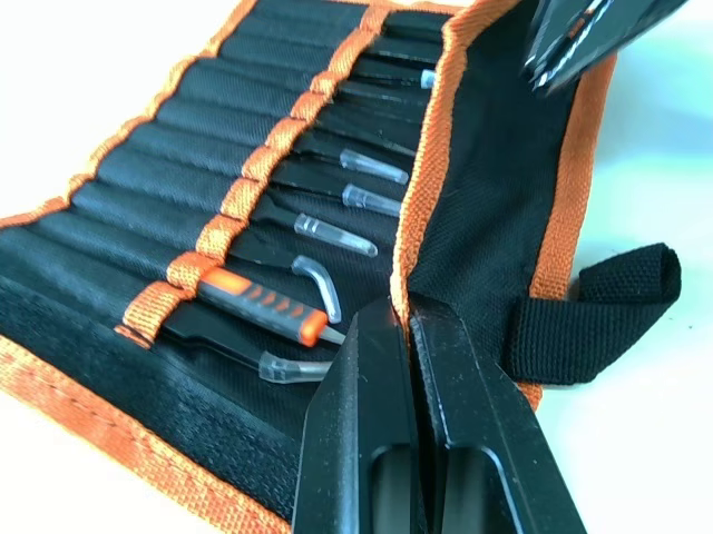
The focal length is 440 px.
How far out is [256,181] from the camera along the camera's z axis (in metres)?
0.14

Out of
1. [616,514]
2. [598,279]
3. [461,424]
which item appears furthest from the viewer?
[598,279]

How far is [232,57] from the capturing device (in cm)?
17.9

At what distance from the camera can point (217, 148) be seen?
0.15 meters

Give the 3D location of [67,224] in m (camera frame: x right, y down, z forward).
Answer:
(-0.090, -0.013, 0.135)

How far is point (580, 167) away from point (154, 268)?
5.24 inches

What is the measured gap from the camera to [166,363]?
0.10m

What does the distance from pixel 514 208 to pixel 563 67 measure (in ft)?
0.14

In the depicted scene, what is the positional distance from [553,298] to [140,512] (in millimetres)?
108

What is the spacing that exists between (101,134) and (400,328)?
13.9 centimetres

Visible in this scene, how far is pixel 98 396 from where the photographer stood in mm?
100

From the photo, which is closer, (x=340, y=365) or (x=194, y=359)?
(x=340, y=365)

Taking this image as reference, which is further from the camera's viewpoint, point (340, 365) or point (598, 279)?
point (598, 279)

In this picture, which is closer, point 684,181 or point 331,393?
point 331,393

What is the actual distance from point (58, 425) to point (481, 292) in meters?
0.10

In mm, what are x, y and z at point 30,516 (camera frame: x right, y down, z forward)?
(-69, 53, 92)

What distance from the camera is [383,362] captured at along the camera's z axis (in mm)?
69

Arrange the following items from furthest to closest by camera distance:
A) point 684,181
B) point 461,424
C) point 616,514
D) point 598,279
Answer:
1. point 684,181
2. point 598,279
3. point 616,514
4. point 461,424

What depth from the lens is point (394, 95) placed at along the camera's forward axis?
159mm

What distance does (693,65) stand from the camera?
0.16 m

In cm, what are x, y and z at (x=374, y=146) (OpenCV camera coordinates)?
(0.6, -4.0, 14.7)

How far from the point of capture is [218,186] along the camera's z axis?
0.14 metres

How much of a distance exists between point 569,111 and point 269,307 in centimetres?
12.1
